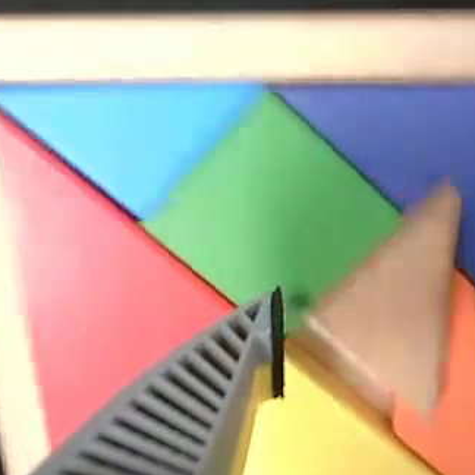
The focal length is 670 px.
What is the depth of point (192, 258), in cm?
12.6
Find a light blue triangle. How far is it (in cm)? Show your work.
Position in the image: (135, 137)
Edges: (124, 84), (125, 207)
Apparent size = √((125 - 124)² + (207 - 84)²) = 123 px
Actual size ≈ 2.2 cm
Depth = focal length · actual size / apparent size = 670 · 2.2 / 123 = 12.0 cm
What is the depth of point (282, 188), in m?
0.12
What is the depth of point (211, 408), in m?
0.10
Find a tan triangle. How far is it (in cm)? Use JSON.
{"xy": [377, 330], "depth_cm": 13.6}
